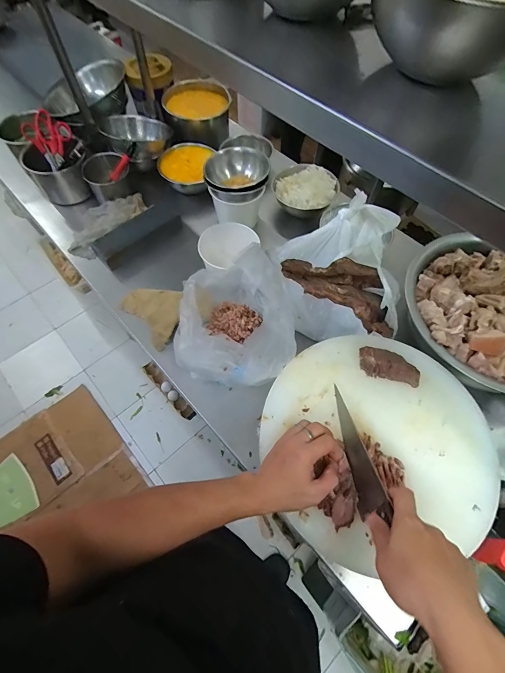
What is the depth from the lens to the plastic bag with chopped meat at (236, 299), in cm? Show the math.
Edges: (253, 242), (252, 386)
Actual size parallel to the image plane: about 27.6 cm
Apparent size = sqrt((253 - 252)^2 + (386 - 242)^2) = 144 px
Focal length: about 320 px
Depth = focal length * actual size / apparent size = 320 * 27.6 / 144 = 61.3 cm
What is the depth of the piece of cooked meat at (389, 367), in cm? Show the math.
Edges: (358, 358), (420, 374)
Actual size parallel to the image plane: about 10.7 cm
Apparent size = sqrt((420 - 358)^2 + (374 - 358)^2) = 64 px
Depth = focal length * actual size / apparent size = 320 * 10.7 / 64 = 53.5 cm
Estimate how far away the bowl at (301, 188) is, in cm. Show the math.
Edges: (272, 189), (339, 189)
Actual size parallel to the image plane: about 17.9 cm
Apparent size = 339 - 272 = 67 px
Depth = focal length * actual size / apparent size = 320 * 17.9 / 67 = 85.5 cm
